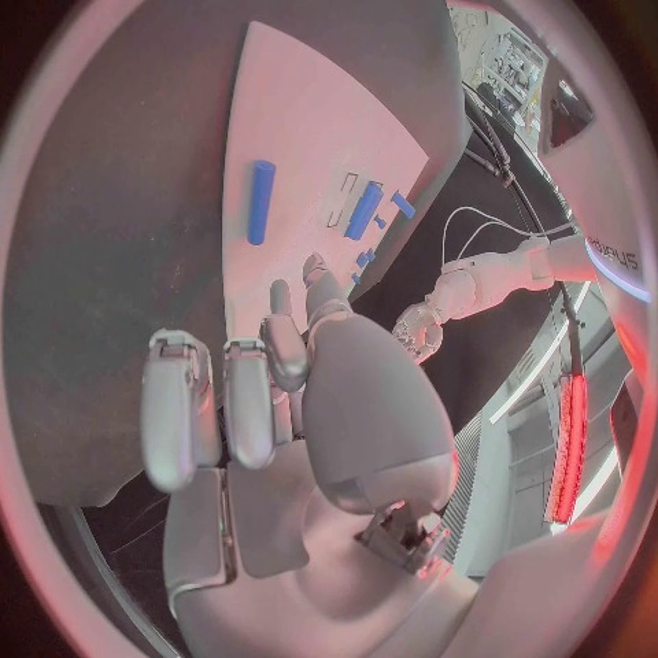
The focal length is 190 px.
Q1. Work out how far pixel x=226, y=331 is from the camera's viewpoint. Use cm.
A1. 20.6

Q2. If I'm looking through this camera, how far away is pixel x=180, y=298 (cm)?
A2. 12.8

Q3. Would pixel x=311, y=130 be more than 7 cm from the camera in this shot? Answer yes or no.
A3. yes

Q4. Estimate the real-world distance between pixel x=457, y=217 and pixel x=291, y=147. Use cm.
A4. 74.8

Q5. Am I right that pixel x=199, y=285 is closer to the camera than pixel x=291, y=147, or not? Answer yes or no.
A5. no

